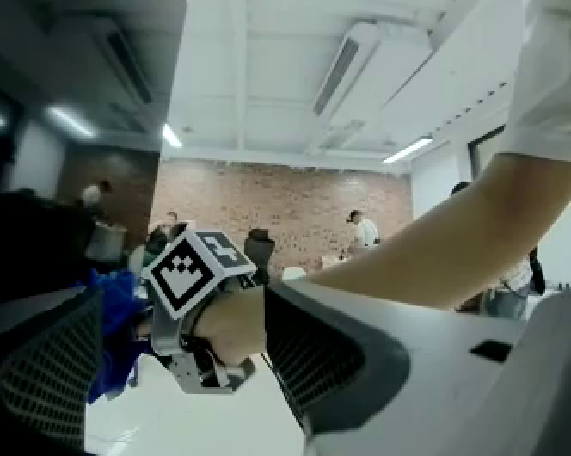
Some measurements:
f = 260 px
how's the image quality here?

it's a bit soft and blurry, with a bright room and a darker strip on the left.

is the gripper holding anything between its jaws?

nothing that i can see

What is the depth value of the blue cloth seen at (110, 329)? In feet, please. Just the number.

0.8

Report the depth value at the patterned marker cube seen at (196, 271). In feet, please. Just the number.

0.8

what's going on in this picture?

a wide, tilted view of a room with a brick wall and people in the background, with bare arms, a black and white patterned cube and grey gripper parts up close.

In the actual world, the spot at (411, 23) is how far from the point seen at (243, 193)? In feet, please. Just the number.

11.8

